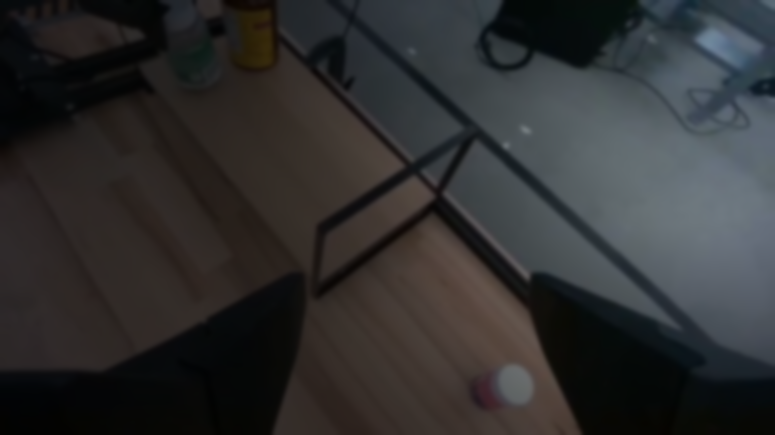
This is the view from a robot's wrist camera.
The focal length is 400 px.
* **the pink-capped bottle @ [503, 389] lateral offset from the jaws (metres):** right 0.105
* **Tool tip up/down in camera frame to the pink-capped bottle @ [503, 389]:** down
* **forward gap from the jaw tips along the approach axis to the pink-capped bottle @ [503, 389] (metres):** 0.205
